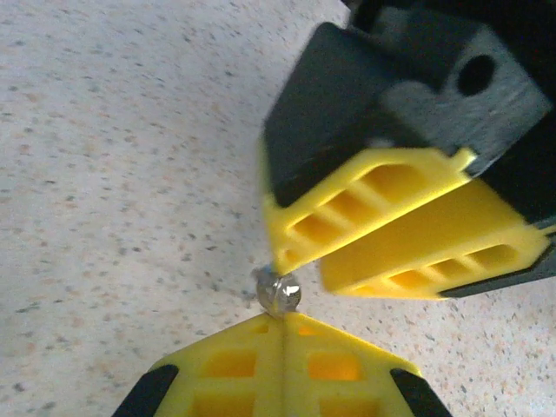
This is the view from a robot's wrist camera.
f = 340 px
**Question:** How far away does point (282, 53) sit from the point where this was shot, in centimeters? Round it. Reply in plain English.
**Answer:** Looking through the camera, point (282, 53) is about 22 centimeters away.

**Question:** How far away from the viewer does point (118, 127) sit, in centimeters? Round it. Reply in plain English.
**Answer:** From the lens, point (118, 127) is about 16 centimeters away.

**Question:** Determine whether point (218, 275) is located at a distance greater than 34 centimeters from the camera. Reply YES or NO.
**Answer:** NO

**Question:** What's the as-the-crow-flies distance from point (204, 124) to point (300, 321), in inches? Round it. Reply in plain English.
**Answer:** The estimated distance from point (300, 321) to point (204, 124) is 5 inches.

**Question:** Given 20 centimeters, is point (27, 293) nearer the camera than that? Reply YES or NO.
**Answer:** YES

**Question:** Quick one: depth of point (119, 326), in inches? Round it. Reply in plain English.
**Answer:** Point (119, 326) appears at a camera distance of 5 inches.

